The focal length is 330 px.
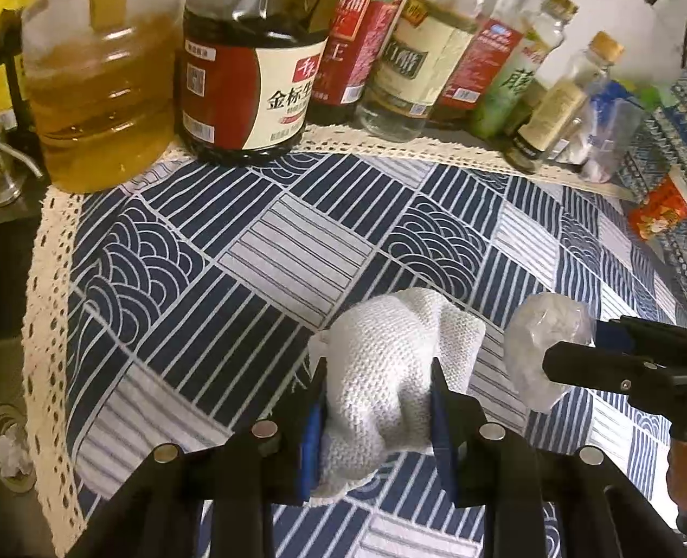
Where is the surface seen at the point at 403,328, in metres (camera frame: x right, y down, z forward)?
(0.020, 0.016, 0.110)

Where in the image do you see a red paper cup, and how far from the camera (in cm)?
[662,207], 33.7 cm

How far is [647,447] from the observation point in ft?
0.66

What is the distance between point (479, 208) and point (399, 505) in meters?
0.24

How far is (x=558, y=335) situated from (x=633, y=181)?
64.1 centimetres

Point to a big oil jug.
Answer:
(98, 80)

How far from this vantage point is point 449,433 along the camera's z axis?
0.08 m

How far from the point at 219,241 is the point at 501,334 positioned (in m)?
0.20

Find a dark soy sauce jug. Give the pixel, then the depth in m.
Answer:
(250, 85), 0.170 m

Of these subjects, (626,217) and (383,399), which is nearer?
(383,399)

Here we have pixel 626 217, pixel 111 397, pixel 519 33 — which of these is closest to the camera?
pixel 111 397

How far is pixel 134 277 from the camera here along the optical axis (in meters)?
0.17

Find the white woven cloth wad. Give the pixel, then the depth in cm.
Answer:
(388, 357), 9.7 cm

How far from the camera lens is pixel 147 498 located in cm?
5.3

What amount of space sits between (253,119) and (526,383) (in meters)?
0.22

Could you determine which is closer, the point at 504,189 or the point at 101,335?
the point at 101,335

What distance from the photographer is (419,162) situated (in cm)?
28.5

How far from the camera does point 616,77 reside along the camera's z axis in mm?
304

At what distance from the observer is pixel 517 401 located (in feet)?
0.64

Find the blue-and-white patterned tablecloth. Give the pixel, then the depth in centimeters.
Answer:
[250, 259], 19.6 centimeters

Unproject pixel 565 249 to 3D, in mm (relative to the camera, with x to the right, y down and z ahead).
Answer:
(232, -33, 296)

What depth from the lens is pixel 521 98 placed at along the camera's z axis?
11.70 inches
